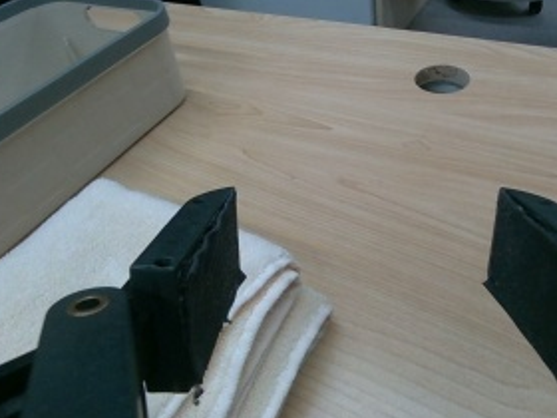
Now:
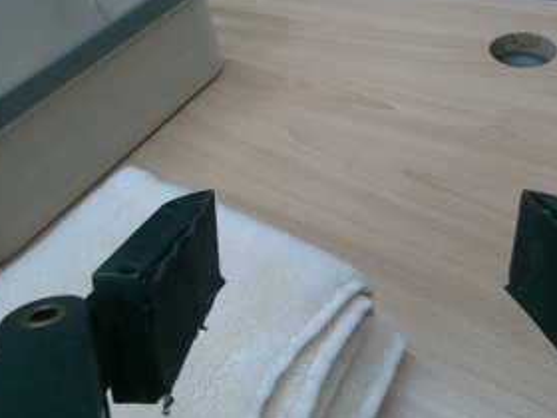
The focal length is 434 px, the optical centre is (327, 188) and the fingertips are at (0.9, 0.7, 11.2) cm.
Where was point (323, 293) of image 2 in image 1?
[258, 266]
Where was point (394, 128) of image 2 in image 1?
[332, 145]
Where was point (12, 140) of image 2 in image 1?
out of view
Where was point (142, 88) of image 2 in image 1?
[112, 115]
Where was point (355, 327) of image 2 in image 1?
[282, 293]
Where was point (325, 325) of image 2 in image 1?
[259, 290]
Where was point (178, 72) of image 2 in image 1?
[144, 101]
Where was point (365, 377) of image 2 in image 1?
[292, 333]
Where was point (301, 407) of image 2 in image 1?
[239, 351]
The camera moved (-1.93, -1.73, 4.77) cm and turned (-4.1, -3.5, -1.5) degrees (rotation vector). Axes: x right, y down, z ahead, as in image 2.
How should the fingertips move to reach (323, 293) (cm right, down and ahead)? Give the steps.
In image 1: (258, 266)
Lens distortion: small
Corrected for the turn = (258, 266) rotated by (4.1, 3.5, 1.5) degrees = (284, 232)
Shift in y = 232 − 293 = -61 px
Pixels from centre = 232 − 188 = 44 px
Depth = (focal length × move down − pixels from centre × move ahead) / shift = (434 × (-1.73) − 44 × 4.77) / (-61) = (-750.82 − 209.88) / (-61) = -960.7 / (-61) = 15.7 cm
Right of the camera = (x − centre x) × depth / focal length = (323 − 327) × 15.7 / 434 = -0.1 cm
Down from the camera = (y − centre y) × depth / focal length = (293 − 188) × 15.7 / 434 = 3.8 cm
Offset = (right, down, depth) − fingertips = (-0.1, 3.8, 15.7) − (0.9, 0.7, 11.2) = (-1.0, 3.1, 4.5) cm
Between the fingers? no
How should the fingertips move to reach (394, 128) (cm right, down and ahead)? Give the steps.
In image 1: (332, 145)
Lens distortion: small
Corrected for the turn = (332, 145) rotated by (4.1, 3.5, 1.5) degrees = (360, 114)
Shift in x = 360 − 394 = -34 px
Pixels from centre = 360 − 327 = 33 px
Depth = (focal length × move right − pixels from centre × move ahead) / shift = (434 × (-1.93) − 33 × 4.77) / (-34) = (-837.62 − 157.41) / (-34) = -995.03 / (-34) = 29.3 cm
Right of the camera = (x − centre x) × depth / focal length = (394 − 327) × 29.3 / 434 = 4.5 cm
Down from the camera = (y − centre y) × depth / focal length = (128 − 188) × 29.3 / 434 = -4.1 cm
Offset = (right, down, depth) − fingertips = (4.5, -4.1, 29.3) − (0.9, 0.7, 11.2) = (3.6, -4.8, 18.1) cm
Between the fingers? no
